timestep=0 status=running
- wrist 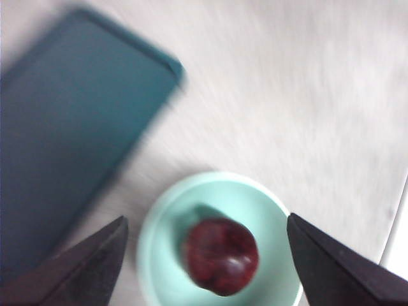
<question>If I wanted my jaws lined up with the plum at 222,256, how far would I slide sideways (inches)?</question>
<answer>right 0.3</answer>
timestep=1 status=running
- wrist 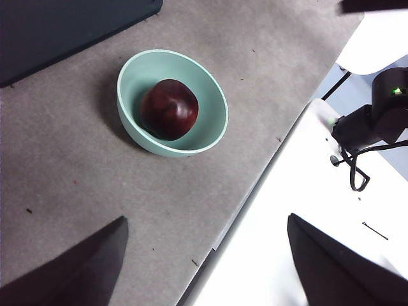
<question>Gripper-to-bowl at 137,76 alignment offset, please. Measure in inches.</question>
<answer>left 3.1, up 1.5</answer>
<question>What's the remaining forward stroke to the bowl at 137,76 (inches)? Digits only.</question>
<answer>8.6</answer>
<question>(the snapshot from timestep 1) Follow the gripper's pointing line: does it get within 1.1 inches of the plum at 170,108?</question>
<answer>no</answer>
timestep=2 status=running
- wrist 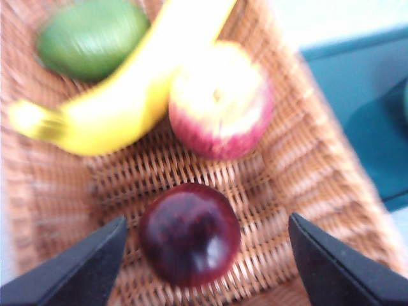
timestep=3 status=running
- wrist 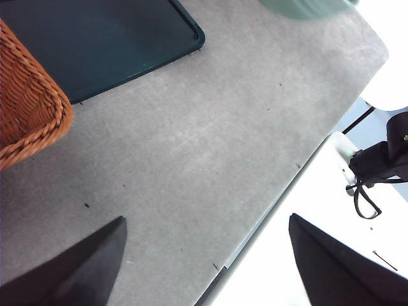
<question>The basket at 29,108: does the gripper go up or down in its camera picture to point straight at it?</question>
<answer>up</answer>
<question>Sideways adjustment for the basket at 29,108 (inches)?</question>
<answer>left 6.9</answer>
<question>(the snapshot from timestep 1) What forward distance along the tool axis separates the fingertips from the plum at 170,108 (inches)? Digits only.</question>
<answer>7.1</answer>
